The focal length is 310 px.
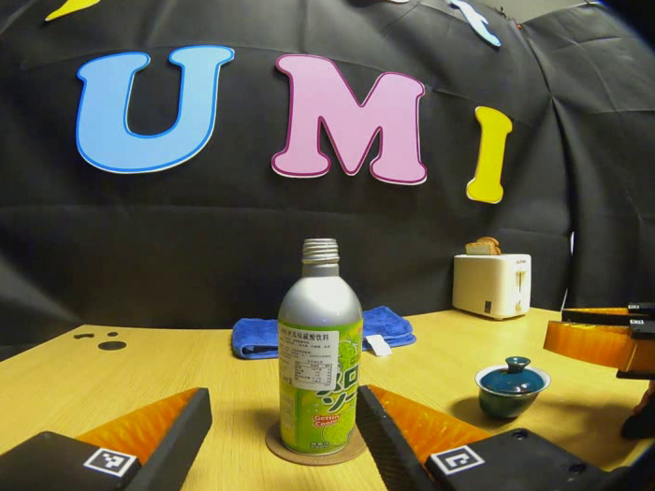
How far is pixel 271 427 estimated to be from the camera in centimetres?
22.6

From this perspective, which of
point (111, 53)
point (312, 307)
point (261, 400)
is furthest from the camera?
point (111, 53)

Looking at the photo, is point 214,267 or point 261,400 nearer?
point 261,400

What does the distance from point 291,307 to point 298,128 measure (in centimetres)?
43.4

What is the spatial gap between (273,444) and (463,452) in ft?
0.65

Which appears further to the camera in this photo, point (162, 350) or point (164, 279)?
point (164, 279)

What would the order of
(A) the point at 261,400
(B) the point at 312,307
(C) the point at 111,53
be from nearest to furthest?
(B) the point at 312,307 < (A) the point at 261,400 < (C) the point at 111,53

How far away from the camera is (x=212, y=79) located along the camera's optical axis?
1.482 ft

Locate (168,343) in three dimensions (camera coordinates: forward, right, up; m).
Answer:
(0.436, -0.264, -0.189)

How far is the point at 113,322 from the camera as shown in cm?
47.4

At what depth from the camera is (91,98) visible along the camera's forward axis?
37.6 cm

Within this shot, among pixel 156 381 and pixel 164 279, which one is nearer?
pixel 156 381

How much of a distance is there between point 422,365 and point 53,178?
28.66 inches

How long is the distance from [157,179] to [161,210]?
6.5cm

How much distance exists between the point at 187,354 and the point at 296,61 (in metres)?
0.63

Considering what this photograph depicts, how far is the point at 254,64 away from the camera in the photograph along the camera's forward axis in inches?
18.65

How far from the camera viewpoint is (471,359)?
0.38 m

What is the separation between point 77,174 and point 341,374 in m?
0.57

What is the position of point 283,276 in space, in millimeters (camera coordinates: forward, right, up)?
(559, -83, -65)

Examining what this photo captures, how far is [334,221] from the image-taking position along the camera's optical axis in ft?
1.89

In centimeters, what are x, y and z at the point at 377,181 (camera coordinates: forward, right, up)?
(59.2, 10.2, 14.5)

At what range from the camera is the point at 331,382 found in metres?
0.19

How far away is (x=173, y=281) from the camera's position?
0.50m
